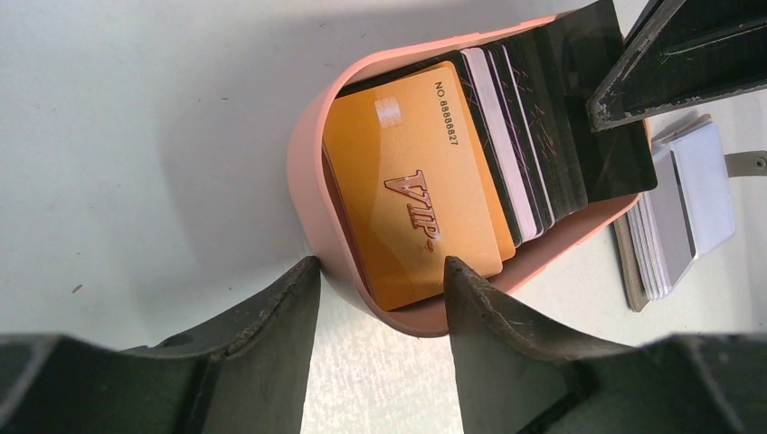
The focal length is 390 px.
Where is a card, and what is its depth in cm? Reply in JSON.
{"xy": [401, 148], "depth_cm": 14.8}
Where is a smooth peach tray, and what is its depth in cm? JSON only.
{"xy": [419, 320], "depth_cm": 14.5}
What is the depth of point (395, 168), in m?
0.149
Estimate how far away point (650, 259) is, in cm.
26.2
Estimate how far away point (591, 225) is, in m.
0.182
